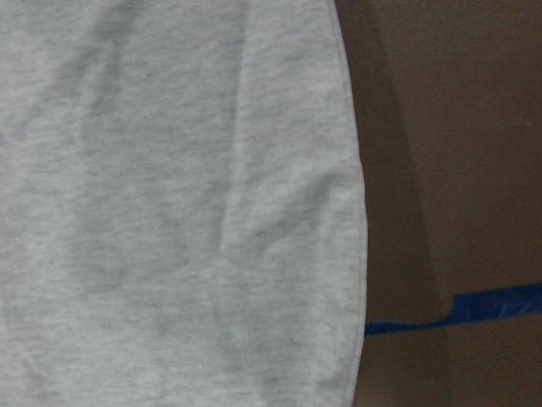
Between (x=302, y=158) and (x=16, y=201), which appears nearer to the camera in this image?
(x=302, y=158)

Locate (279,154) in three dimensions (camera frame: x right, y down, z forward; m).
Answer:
(0.003, -0.017, 0.156)

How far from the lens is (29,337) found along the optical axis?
0.587 ft

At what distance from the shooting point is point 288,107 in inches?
6.07

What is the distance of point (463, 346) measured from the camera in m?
0.15

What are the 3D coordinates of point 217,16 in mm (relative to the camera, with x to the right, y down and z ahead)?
(-19, -65, 157)

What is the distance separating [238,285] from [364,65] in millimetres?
87

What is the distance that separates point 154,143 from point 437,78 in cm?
10.0

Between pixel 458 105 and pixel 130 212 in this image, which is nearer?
pixel 458 105

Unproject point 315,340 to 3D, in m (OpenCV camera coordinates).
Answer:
(0.016, 0.047, 0.155)

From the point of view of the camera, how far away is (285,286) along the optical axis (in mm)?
159

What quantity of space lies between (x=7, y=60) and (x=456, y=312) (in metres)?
0.19

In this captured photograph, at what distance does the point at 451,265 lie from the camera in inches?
5.86

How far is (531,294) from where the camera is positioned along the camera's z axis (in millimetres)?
145

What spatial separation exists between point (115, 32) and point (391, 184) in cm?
11.2

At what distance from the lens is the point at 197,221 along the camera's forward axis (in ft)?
0.54

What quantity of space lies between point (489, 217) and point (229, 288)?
0.301ft

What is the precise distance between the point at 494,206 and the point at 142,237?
0.403ft

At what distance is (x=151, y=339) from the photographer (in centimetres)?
17.0

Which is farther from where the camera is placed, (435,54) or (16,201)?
(16,201)

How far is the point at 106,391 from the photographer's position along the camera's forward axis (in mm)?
175
